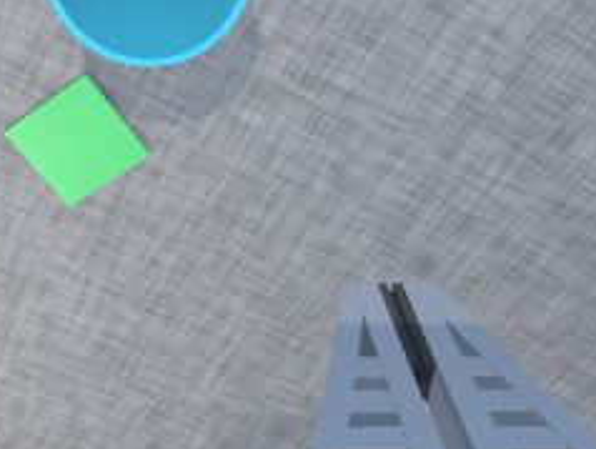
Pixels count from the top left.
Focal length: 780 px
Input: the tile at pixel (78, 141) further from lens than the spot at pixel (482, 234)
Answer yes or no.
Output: no
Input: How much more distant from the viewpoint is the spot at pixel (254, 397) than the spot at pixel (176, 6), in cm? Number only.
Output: 18.4
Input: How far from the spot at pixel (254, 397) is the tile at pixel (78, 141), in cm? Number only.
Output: 21.2
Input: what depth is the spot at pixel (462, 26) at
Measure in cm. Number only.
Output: 39.8
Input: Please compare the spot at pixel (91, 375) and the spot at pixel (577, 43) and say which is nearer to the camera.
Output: spot at pixel (577, 43)
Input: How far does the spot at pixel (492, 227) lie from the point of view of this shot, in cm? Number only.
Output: 46.4
